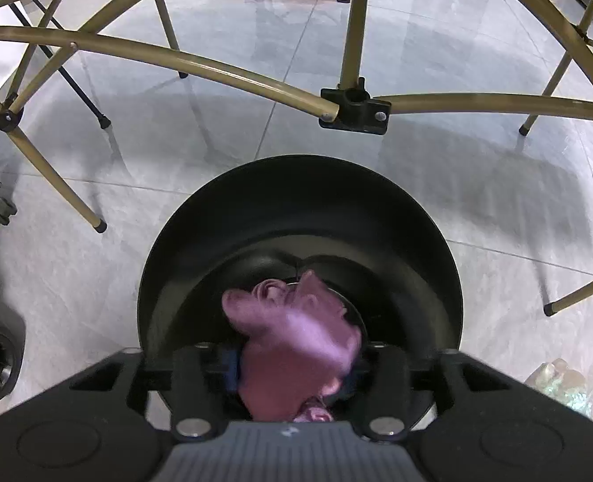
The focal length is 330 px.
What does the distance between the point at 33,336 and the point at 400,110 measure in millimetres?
660

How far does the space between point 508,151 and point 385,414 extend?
72.2 cm

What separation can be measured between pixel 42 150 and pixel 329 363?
884 millimetres

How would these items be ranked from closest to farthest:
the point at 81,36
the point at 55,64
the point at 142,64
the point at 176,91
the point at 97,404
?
the point at 97,404 < the point at 81,36 < the point at 55,64 < the point at 176,91 < the point at 142,64

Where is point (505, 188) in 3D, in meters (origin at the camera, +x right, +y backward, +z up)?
(0.410, -0.550, 0.105)

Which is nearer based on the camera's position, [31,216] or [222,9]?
[31,216]

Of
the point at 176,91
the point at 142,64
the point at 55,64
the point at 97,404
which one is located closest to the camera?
the point at 97,404

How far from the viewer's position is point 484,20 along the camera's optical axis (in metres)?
0.853

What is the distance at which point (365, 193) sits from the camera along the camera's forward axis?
245 mm

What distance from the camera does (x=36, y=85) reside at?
8.57 inches

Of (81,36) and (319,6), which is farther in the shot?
(319,6)

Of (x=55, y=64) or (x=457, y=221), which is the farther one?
(x=457, y=221)

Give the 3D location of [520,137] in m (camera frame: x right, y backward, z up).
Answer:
(0.514, -0.607, 0.240)

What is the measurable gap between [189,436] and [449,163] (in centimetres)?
63.3

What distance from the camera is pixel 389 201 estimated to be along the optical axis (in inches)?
9.35

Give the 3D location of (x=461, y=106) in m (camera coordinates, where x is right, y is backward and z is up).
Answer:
(0.110, -0.188, 0.090)

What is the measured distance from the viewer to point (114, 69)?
2.451 ft

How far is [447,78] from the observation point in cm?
68.3

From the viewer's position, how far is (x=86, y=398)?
6.0 cm

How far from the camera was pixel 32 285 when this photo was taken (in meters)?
0.489

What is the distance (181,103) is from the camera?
25.87 inches

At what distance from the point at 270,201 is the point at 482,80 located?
0.771m

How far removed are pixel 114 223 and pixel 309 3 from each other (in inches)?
34.07
